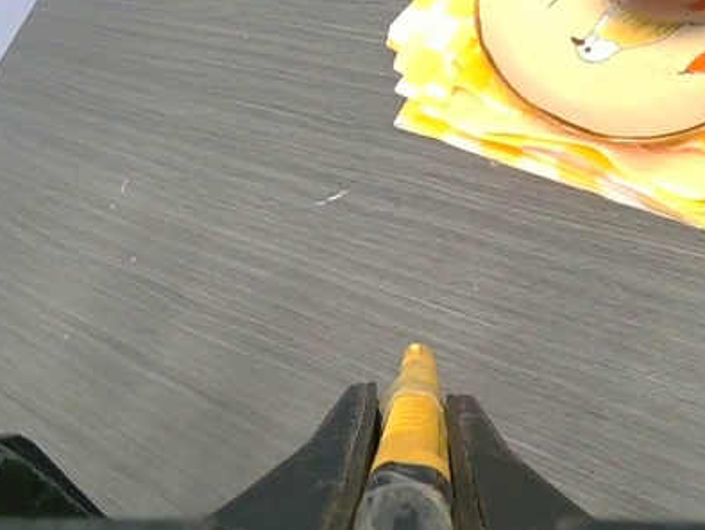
excess range of the spot at pixel [505, 296] relative to the spot at pixel [407, 448]	27.3 centimetres
excess range of the spot at pixel [458, 34] relative to the spot at pixel [596, 265]	8.2 centimetres
range the spot at pixel [458, 34] to the spot at pixel [487, 240]	13.4 centimetres
the spot at pixel [487, 240] farther than the spot at pixel [526, 489] by	29.9 centimetres
